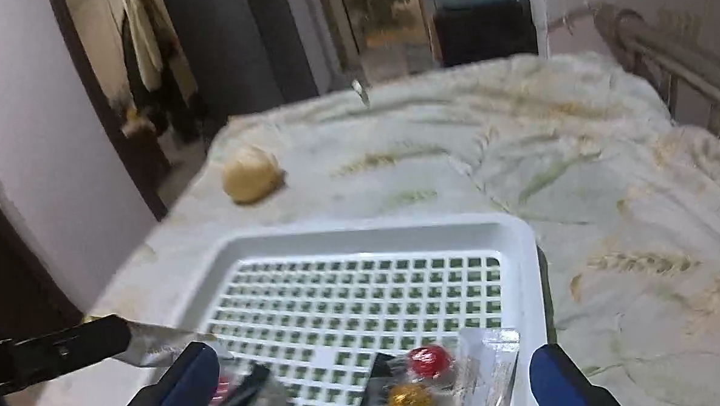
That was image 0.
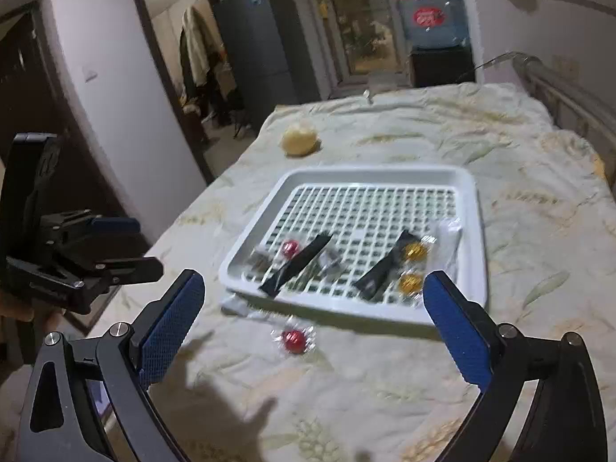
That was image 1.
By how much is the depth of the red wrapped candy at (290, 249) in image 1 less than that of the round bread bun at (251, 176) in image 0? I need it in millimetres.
135 mm
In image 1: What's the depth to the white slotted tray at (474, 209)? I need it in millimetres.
approx. 307 mm
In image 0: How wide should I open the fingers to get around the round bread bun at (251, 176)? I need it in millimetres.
approx. 86 mm
